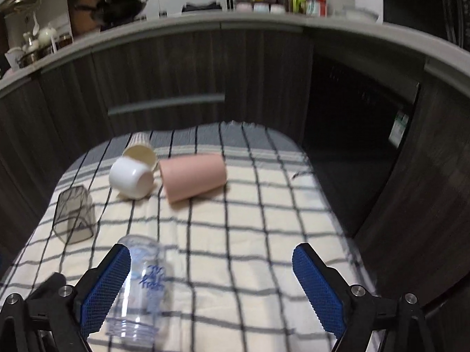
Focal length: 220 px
> Would the white cup @ (131, 176) be right of centre in a horizontally flipped copy of this image? Return JSON.
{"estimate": "yes"}
> Sliding the white cup @ (131, 176) straight sideways out of the frame, which way is the longer trip, right or left? Return JSON.
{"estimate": "right"}
